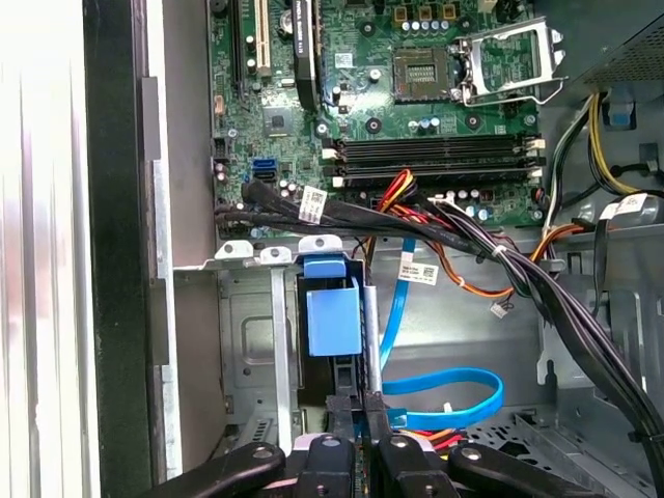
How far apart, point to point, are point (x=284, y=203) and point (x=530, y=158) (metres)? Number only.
0.182

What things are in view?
Green motherboard, memory slots, cables, blue plastic part, metal case, black gripper

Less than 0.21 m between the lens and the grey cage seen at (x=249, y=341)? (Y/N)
N

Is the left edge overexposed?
Yes, the far left of the picture is very bright and washed out.

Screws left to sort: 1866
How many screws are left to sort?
There are 1866 screws left to sort.

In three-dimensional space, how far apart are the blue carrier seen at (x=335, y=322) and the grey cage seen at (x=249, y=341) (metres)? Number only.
0.168

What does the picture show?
A black gripper reaches into an open computer case with a green circuit board and bundles of cables.

